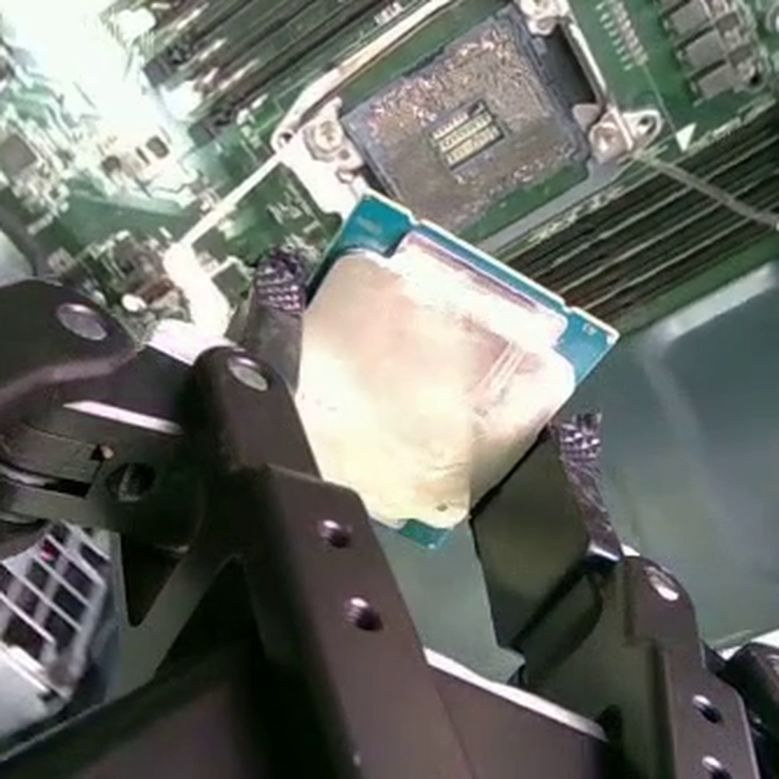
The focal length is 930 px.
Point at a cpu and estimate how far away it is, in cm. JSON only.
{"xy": [424, 380], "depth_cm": 14.1}
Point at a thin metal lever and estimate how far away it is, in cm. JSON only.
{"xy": [712, 196], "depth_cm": 28.7}
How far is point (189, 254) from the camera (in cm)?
26.1
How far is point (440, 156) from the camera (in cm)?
28.3
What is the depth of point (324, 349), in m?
0.140
